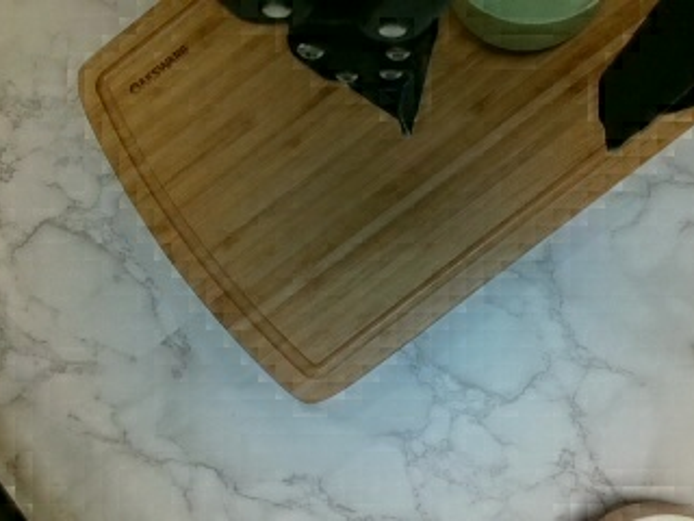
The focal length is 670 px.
Operator: I need to know which of pixel <18, 302> and pixel <658, 396> is farther from the camera.
Robot: Pixel <18, 302> is farther.
Operator: What distance separates the cutting board at <345, 229> from the camera? Use centimeters.
Robot: I'd estimate 44.8 cm.
Operator: Where along the depth axis is pixel <339, 159>, counting from the camera? Use centimeters.
Robot: Pixel <339, 159> sits about 45.4 cm away.
Operator: What's the depth of the marble worktop at <617, 380> in this frame? Use centimeters.
Robot: Looks like 42.6 cm.
Operator: Please report the distance between the lens and pixel <590, 181>. Use centimeters.
Robot: It's 43.3 cm away.
Operator: Report the depth value at pixel <437, 478>. Use centimeters.
Robot: Looks like 43.6 cm.
Operator: Calculate the distance from the cutting board at <345, 229> to the marble worktop at <617, 380>. Use centimeters.
Robot: The distance is about 20.2 cm.
Operator: How far from the camera would you say pixel <467, 417> is? Use centimeters.
Robot: 43.7 cm from the camera.
